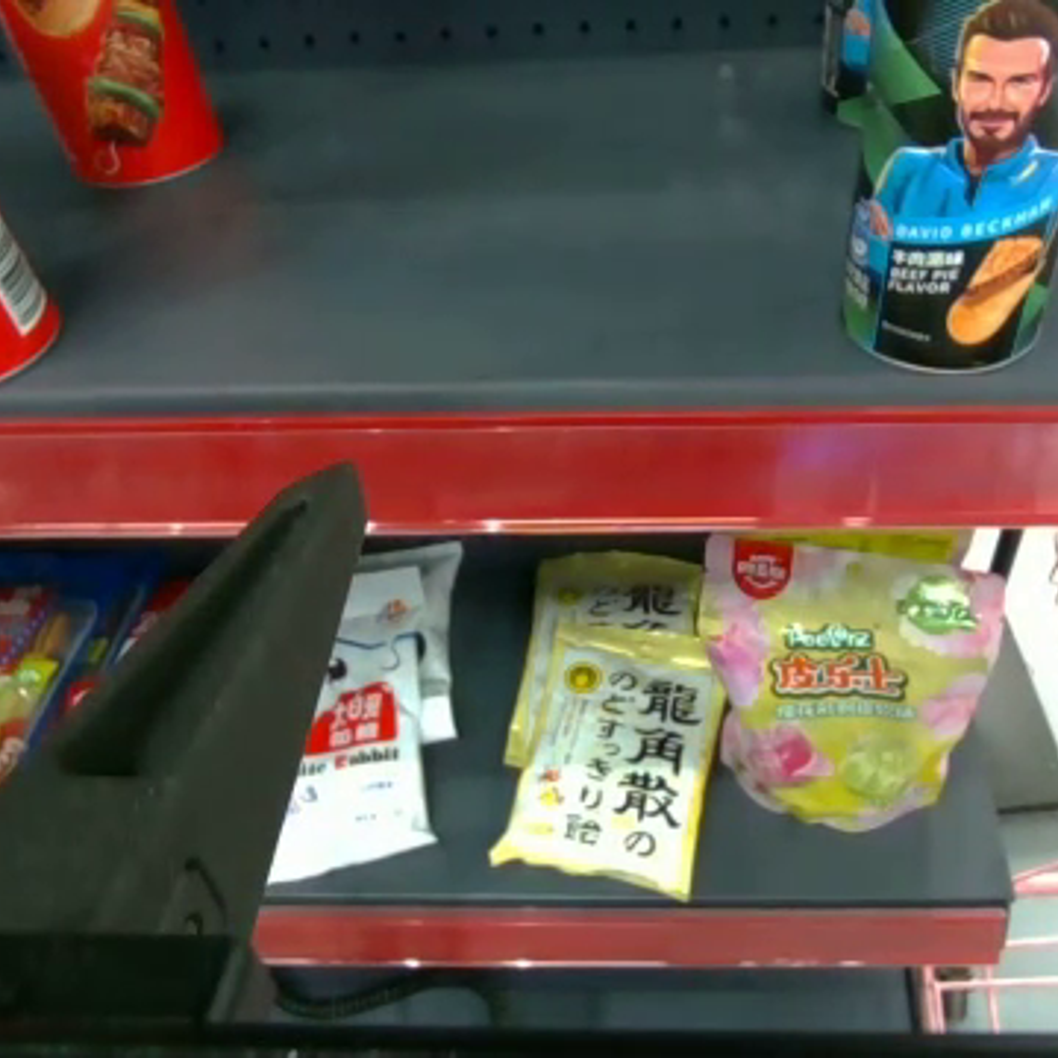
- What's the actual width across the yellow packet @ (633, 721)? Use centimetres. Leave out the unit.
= 12.2
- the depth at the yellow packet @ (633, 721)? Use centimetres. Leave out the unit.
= 71.0
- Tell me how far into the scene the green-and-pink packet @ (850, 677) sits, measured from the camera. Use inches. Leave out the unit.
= 23.9
